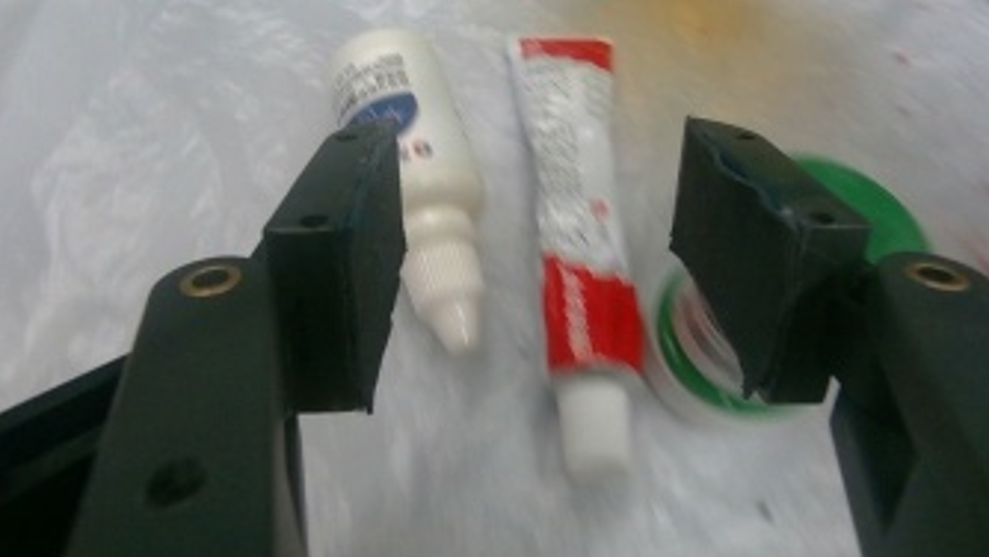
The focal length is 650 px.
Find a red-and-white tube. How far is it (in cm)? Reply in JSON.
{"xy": [564, 84], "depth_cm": 18.7}
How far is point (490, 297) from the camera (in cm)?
15.7
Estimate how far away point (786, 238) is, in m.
0.08
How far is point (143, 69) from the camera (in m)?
0.18
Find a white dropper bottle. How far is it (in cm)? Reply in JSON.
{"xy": [389, 87], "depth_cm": 16.6}
